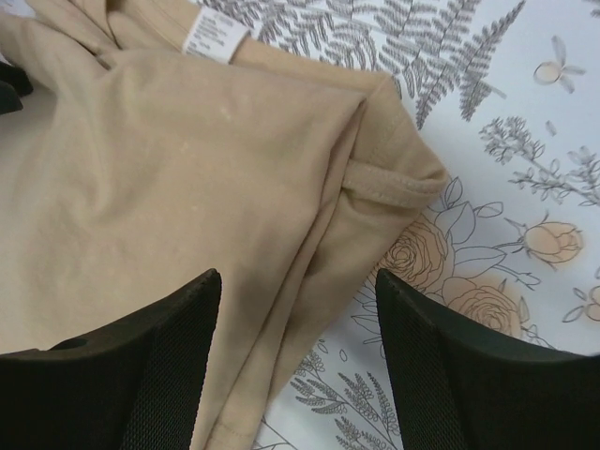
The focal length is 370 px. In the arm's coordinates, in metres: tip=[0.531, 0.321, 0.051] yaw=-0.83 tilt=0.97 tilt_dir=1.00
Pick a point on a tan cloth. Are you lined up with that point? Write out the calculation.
Tan cloth: pixel (276, 169)
Where the gripper would land if it went straight down: (307, 274)
Gap right in the image ≈ -0.010 m
Gap up in the image ≈ 0.045 m
Image right, in the arm's axes = (cos(yaw), sin(yaw)) = (cos(-0.83), sin(-0.83)) = (0.675, -0.738)
Image up, in the arm's axes = (-sin(yaw), cos(yaw)) = (0.738, 0.675)
Move = gap right × image right + gap up × image up = -0.010 × (0.675, -0.738) + 0.045 × (0.738, 0.675) = (0.026, 0.038) m
Target = tip + move = (0.531, 0.321) + (0.026, 0.038) = (0.557, 0.359) m
Length of the move = √(0.026² + 0.038²) = 0.046 m
Lined up (within 0.02 m)? 0.046 ≥ 0.02, so no
